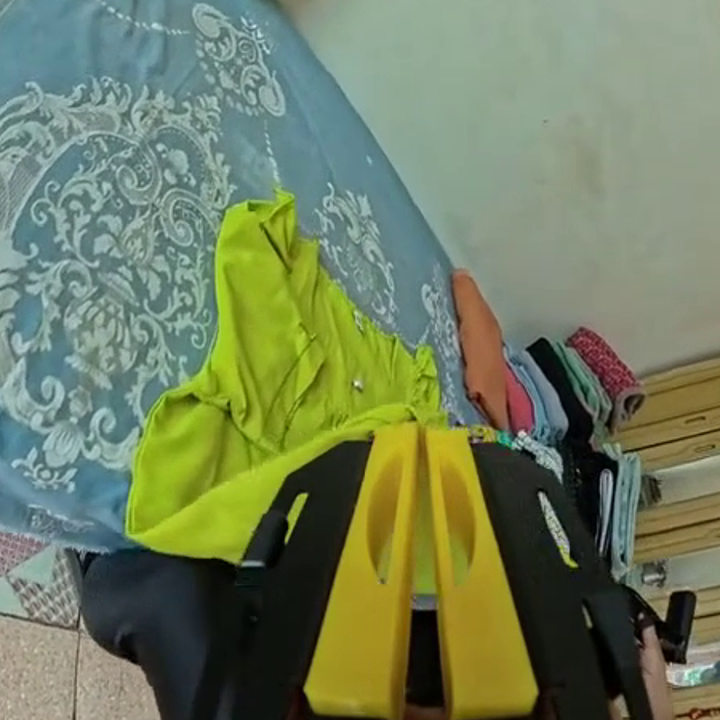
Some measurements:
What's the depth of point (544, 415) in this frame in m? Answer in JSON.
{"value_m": 1.96}
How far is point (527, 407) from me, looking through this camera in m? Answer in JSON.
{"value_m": 1.99}
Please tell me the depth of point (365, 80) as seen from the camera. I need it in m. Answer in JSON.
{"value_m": 1.34}
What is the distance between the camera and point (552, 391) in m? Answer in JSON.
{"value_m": 1.98}
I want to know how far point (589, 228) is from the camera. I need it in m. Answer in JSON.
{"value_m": 1.75}
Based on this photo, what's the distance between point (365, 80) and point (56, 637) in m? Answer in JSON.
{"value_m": 1.80}
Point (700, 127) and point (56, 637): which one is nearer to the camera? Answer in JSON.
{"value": "point (56, 637)"}
